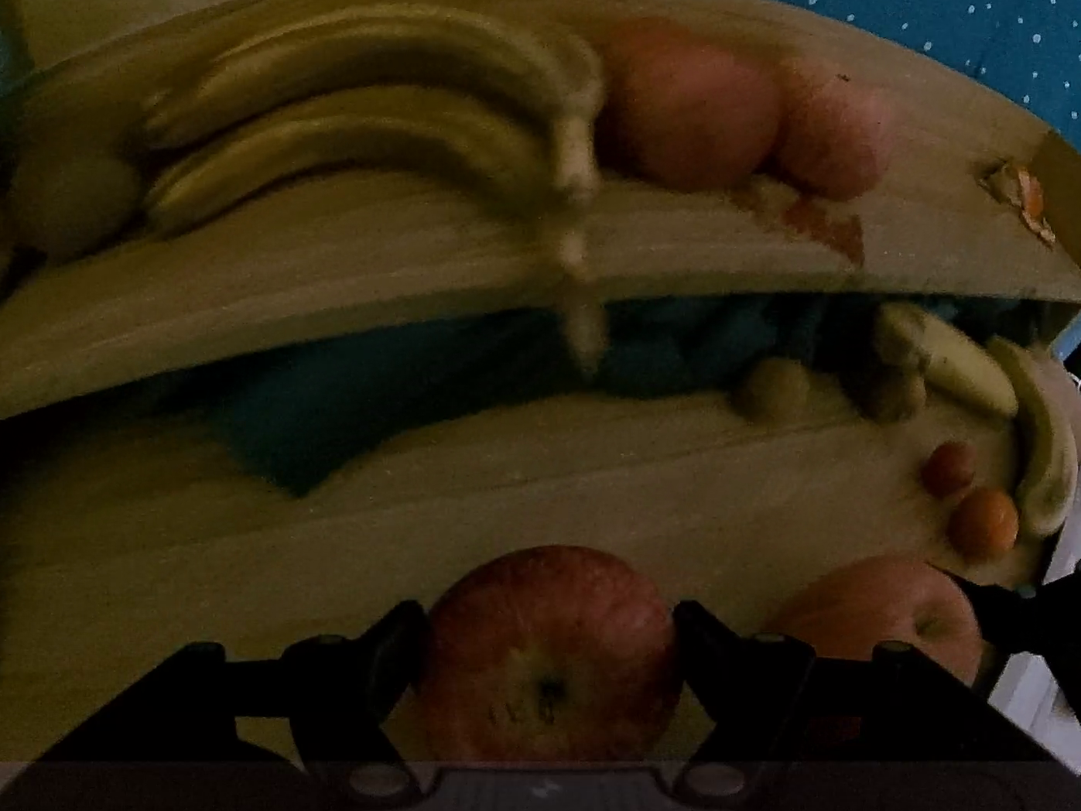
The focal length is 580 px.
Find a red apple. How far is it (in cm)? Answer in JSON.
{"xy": [549, 655], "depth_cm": 11.4}
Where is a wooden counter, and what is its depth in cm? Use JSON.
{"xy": [312, 527], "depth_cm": 18.5}
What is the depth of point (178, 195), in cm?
13.9
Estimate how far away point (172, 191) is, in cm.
13.8
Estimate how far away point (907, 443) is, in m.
0.234
